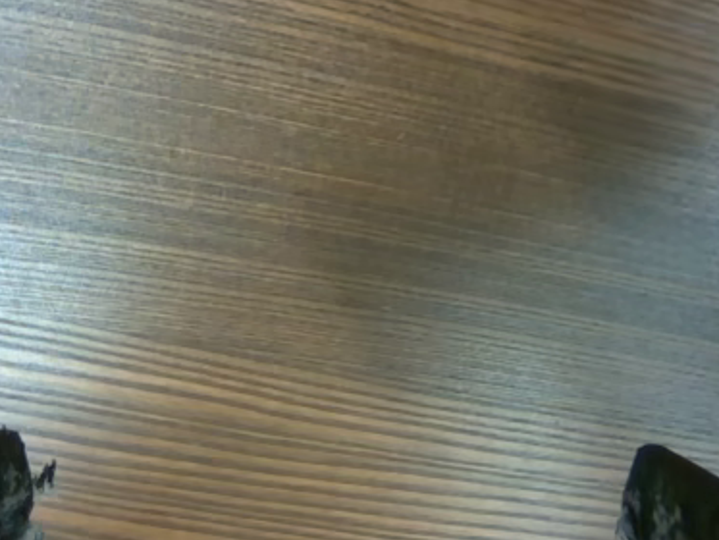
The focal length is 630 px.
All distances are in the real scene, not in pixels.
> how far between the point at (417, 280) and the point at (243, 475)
10.9 cm
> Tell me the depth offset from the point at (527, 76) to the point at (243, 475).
6.4 cm
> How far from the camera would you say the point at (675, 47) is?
19.1 cm
